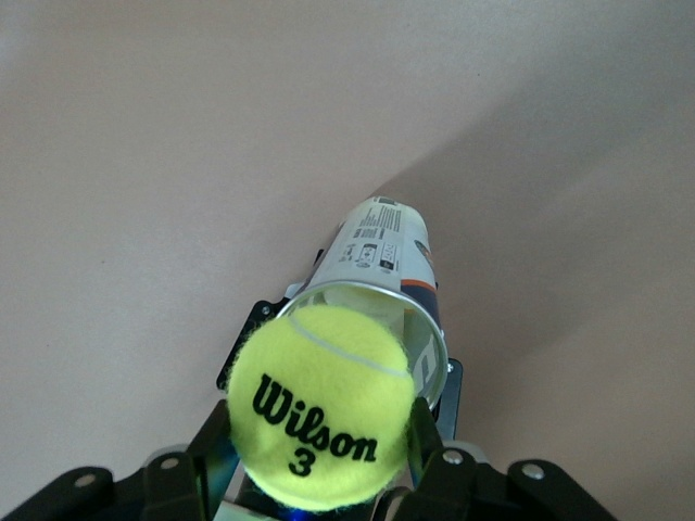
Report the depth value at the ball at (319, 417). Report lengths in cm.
12.2 centimeters
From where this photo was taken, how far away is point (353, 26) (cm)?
31.5 centimeters
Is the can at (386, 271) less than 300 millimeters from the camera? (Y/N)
Y
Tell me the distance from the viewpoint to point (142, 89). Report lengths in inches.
13.7 inches
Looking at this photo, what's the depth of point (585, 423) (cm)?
40.6 centimeters
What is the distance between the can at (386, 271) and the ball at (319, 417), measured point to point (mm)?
80 millimeters
